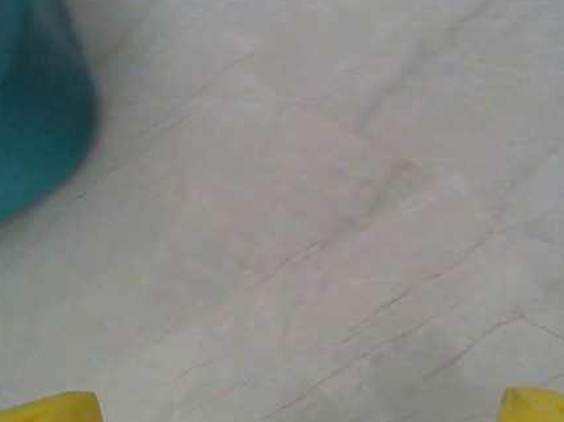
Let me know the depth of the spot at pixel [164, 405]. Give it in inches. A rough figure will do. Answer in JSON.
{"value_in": 7}

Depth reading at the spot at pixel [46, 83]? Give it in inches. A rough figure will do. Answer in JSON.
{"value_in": 7}

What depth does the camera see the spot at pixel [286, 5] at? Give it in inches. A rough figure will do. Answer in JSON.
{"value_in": 9}

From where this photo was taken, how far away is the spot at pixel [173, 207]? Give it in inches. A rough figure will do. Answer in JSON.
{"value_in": 8}

